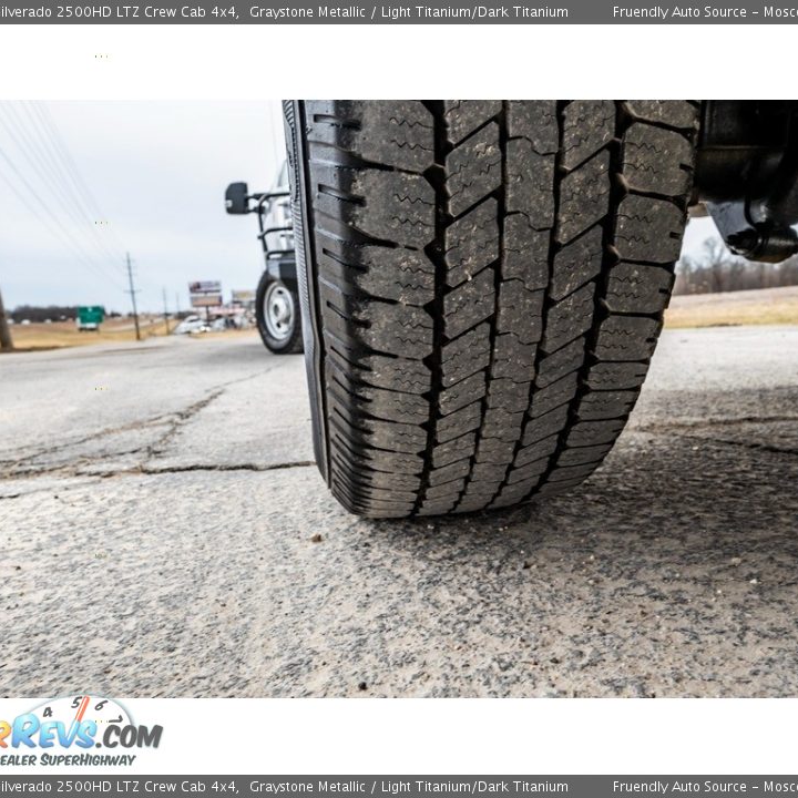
Q: How much is the width of the tire at column 482, row 287 in inches? Return JSON.
A: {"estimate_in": 10.9}
Q: How much distance separates the camera from the tire at column 482, row 287 in inches? Return JSON.
A: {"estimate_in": 18.5}
